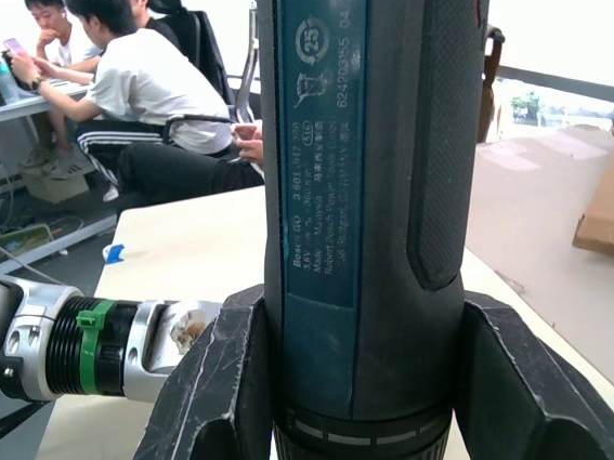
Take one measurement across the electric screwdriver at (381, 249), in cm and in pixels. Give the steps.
Actual size ≈ 3.2 cm
Opposite edges: (268, 249), (462, 249)
Apparent size = 462 - 268 = 194 px
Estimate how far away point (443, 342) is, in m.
0.073
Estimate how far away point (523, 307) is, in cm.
37.0
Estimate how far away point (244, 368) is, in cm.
6.2
